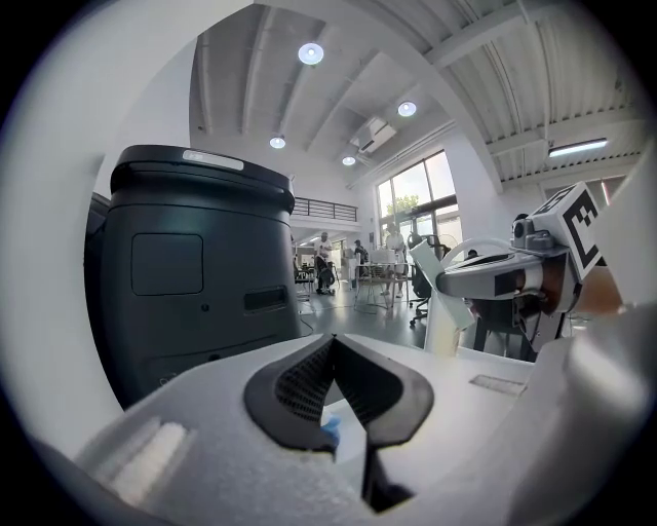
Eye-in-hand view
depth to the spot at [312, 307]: 2834 mm
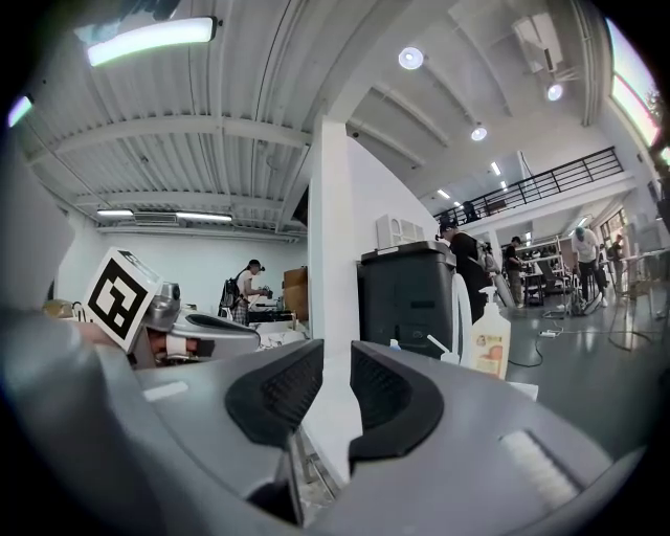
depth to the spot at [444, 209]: 5202 mm
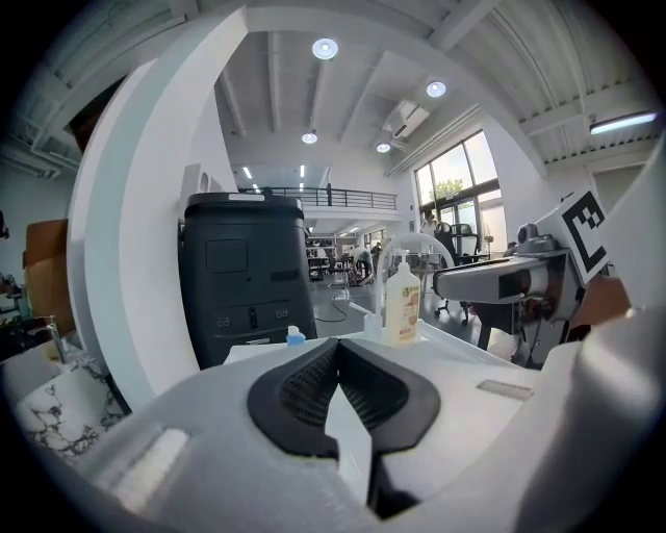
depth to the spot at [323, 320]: 2016 mm
